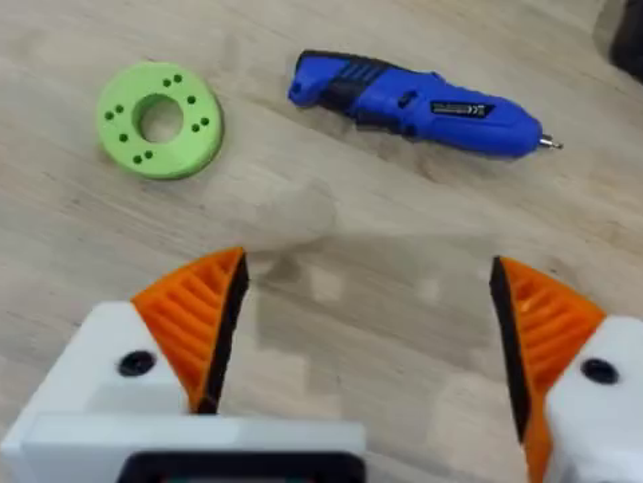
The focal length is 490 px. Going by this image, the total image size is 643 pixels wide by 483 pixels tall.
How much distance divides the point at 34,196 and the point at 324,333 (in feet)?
0.809

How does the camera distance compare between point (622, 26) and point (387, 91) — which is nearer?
point (387, 91)

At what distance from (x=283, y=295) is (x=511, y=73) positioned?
0.274 metres

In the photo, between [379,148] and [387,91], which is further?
[379,148]

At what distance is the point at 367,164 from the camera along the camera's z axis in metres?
0.406

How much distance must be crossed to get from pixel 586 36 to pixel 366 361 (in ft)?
1.137

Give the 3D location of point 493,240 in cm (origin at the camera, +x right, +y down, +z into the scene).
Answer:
(14.8, -0.1, 41.1)

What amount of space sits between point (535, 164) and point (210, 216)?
278 millimetres

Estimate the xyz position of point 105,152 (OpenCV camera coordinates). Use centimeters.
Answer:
(-16.7, -7.0, 39.2)

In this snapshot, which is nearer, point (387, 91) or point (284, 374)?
point (387, 91)

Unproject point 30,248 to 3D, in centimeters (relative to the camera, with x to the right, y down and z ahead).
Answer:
(-22.0, 0.5, 38.7)

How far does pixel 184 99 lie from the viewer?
0.378 meters

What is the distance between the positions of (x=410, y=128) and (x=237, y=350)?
0.728ft

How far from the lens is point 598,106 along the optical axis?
420 mm

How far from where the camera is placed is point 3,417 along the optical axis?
0.384 metres

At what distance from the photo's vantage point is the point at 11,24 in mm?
391

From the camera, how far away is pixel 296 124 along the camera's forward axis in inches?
15.85

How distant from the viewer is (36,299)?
38.7 centimetres

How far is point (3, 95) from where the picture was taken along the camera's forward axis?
1.276 feet

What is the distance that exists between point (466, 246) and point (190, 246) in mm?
226

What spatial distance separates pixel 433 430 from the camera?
40.3 cm
